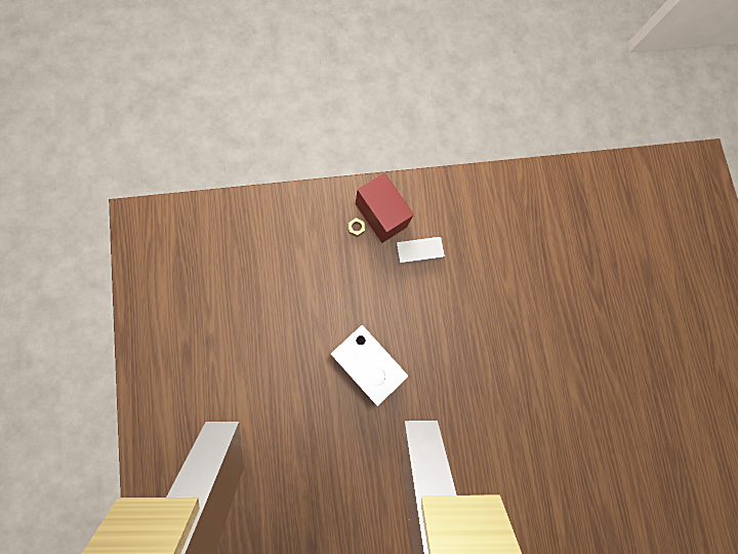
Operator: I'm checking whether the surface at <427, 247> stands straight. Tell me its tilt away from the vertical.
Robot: about 90 degrees
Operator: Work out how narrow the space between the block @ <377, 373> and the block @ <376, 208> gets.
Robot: about 11.1 centimeters
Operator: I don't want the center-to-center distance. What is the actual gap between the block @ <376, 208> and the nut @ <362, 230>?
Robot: about 0.6 centimeters
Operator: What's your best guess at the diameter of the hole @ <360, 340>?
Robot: about 1.1 centimeters
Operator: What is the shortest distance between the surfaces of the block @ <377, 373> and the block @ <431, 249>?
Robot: about 9.3 centimeters
